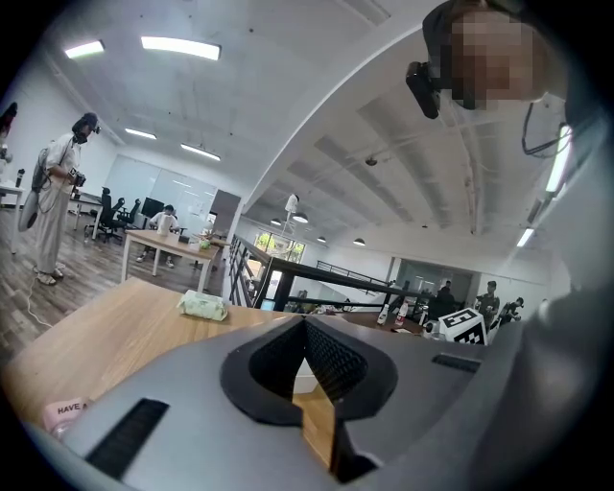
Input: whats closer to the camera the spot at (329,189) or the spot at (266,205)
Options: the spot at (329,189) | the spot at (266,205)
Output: the spot at (329,189)
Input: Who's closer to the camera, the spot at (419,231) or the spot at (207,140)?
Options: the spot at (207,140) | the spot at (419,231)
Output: the spot at (207,140)
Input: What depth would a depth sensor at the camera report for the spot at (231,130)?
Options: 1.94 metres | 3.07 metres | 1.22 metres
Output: 3.07 metres
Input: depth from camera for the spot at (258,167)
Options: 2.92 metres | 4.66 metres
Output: 4.66 metres
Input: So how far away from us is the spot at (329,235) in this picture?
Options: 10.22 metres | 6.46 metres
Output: 6.46 metres
